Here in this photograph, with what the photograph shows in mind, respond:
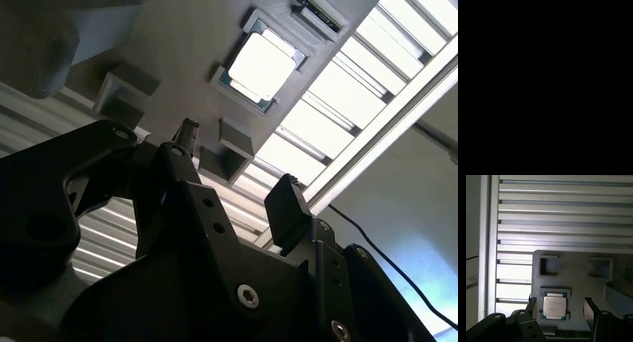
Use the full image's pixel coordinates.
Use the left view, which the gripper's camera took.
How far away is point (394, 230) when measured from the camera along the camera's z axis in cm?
132.5

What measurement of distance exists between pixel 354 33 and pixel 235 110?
11.4 centimetres

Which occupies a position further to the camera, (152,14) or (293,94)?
(293,94)

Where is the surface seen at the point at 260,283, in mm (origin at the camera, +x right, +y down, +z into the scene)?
(8, 27, 67)

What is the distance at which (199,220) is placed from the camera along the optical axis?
0.252 ft

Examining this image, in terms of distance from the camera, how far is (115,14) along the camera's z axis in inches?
6.26

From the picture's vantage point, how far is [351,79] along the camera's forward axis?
0.807 feet

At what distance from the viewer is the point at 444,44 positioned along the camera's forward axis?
0.232m

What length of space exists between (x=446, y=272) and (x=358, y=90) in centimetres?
185.6

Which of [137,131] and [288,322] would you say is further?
[137,131]

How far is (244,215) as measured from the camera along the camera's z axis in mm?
325

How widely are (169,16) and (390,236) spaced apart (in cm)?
145.2

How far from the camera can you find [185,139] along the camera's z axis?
126mm

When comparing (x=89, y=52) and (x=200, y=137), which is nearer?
(x=89, y=52)

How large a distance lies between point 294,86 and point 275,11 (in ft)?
0.197

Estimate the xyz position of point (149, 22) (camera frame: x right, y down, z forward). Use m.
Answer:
(-0.059, -0.112, 0.212)

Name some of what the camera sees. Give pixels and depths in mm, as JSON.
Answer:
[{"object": "silver hex-socket screw", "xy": [248, 295], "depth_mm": 63}]

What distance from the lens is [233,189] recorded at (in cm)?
30.6
